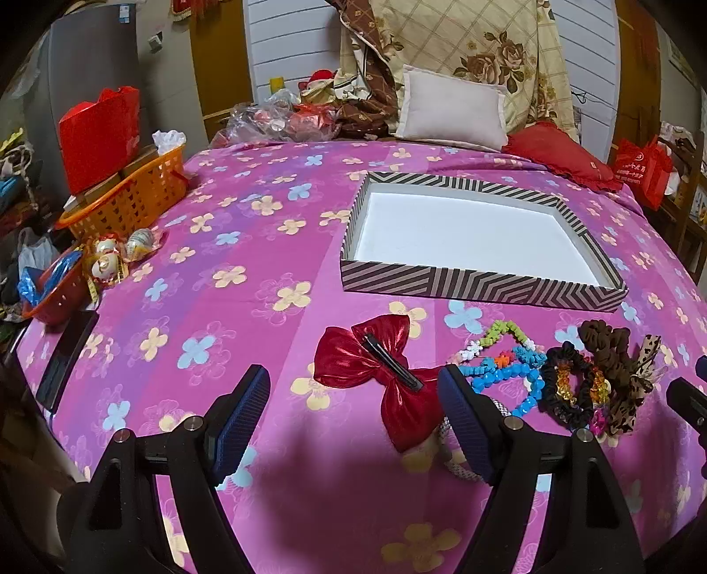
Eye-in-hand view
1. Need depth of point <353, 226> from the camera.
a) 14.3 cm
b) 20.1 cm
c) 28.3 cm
c
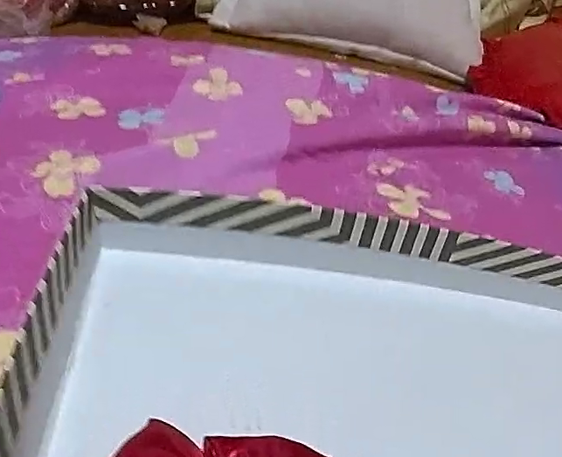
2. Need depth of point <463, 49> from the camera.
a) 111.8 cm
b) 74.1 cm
b
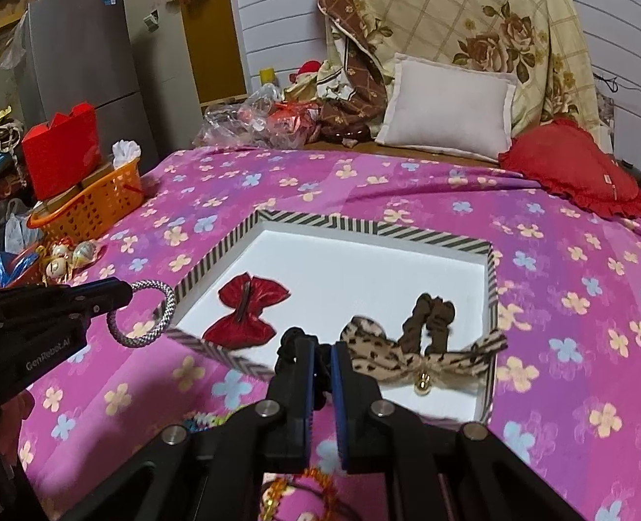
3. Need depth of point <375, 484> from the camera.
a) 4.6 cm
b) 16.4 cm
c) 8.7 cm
b
